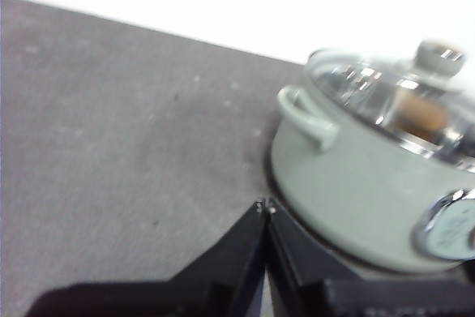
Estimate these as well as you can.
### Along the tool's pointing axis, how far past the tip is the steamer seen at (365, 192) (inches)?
6in

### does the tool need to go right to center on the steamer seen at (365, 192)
yep

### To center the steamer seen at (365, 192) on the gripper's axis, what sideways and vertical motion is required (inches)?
right: 3in; down: 3in

